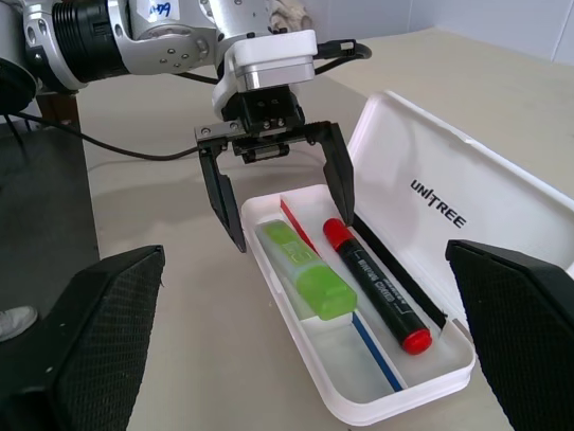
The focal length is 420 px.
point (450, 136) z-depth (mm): 264
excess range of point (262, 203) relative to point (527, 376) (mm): 274
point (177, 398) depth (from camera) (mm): 222
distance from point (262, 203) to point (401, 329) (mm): 155
